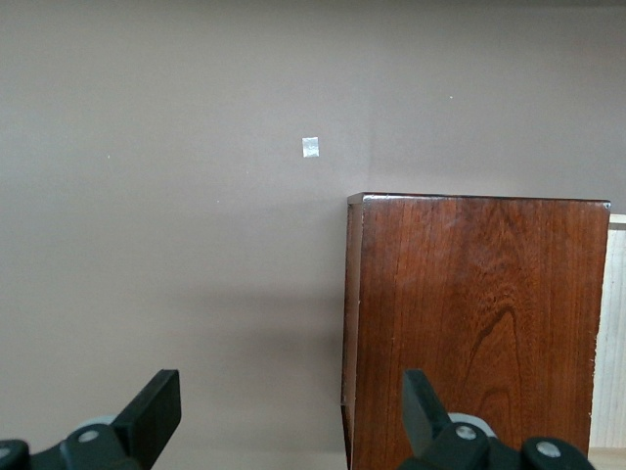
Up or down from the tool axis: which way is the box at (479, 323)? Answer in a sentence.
It's down.

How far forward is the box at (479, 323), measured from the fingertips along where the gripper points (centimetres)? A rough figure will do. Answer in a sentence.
I'd say 23 cm.

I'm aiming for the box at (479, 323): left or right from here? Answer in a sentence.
That's right.

